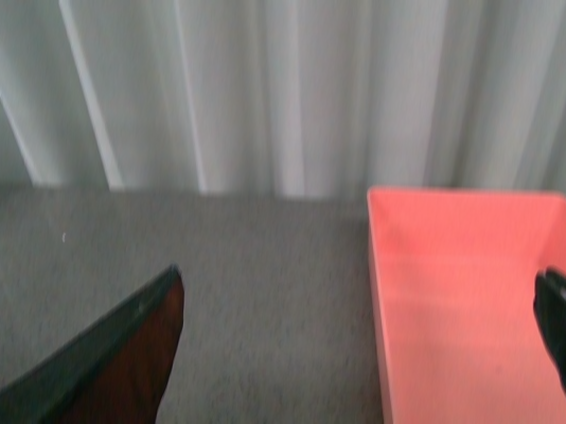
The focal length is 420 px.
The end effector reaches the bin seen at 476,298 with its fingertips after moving 0.178m right, 0.293m down and 0.286m forward.
